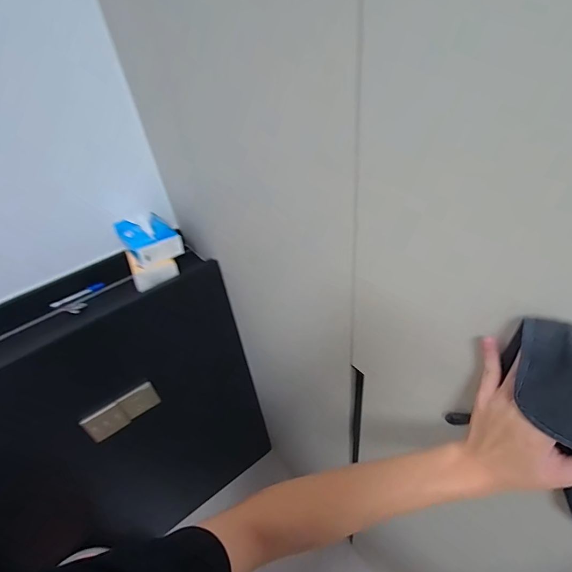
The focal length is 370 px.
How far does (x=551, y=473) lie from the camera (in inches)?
11.88

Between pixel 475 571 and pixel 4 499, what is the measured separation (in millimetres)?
1221

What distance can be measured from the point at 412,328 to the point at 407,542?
81.7 centimetres

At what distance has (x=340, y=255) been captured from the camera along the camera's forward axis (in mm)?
905

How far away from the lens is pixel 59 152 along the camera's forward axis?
0.732 m

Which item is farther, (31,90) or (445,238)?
(445,238)

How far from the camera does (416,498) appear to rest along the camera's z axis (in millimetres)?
349

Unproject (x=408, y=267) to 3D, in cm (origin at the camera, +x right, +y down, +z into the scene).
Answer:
(29.7, -4.2, 88.3)

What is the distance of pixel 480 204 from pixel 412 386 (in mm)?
443

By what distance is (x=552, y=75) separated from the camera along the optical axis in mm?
739

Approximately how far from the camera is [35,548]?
2.649 feet

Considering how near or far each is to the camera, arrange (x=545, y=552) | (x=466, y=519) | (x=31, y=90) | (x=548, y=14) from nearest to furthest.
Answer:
(x=31, y=90)
(x=548, y=14)
(x=545, y=552)
(x=466, y=519)

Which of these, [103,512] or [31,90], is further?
[103,512]

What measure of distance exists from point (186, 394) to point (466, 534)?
0.949 meters

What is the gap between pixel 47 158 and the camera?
71.3 centimetres

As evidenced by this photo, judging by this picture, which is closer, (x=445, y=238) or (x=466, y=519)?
(x=445, y=238)

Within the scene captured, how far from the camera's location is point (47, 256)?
2.922 feet

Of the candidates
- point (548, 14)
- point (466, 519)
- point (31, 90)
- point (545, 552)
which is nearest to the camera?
point (31, 90)

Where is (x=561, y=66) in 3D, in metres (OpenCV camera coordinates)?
(0.534, -0.420, 0.730)

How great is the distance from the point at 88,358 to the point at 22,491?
1.040ft

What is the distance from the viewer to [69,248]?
36.47 inches

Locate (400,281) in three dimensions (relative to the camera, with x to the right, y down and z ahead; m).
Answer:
(0.279, -0.009, 0.887)

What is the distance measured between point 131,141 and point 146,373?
0.557 metres
